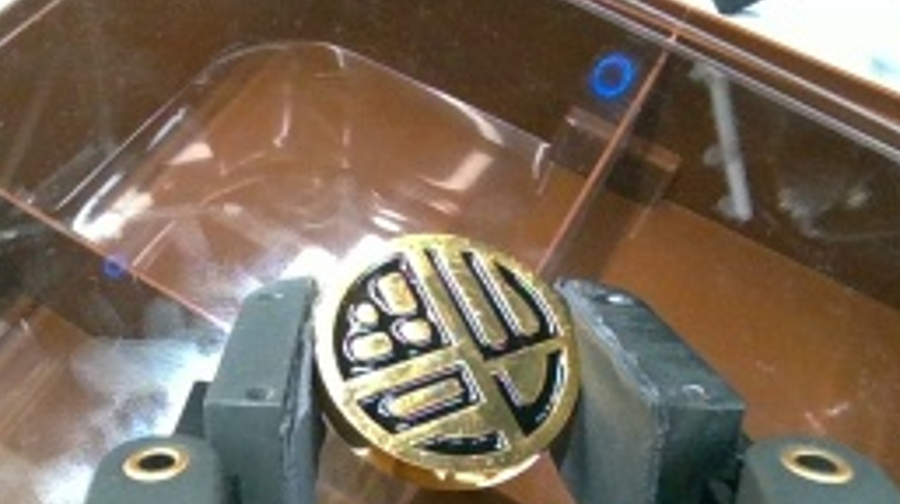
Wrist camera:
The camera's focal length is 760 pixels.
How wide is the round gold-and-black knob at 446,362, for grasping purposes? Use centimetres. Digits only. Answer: 3
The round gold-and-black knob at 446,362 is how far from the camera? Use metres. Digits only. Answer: 0.09
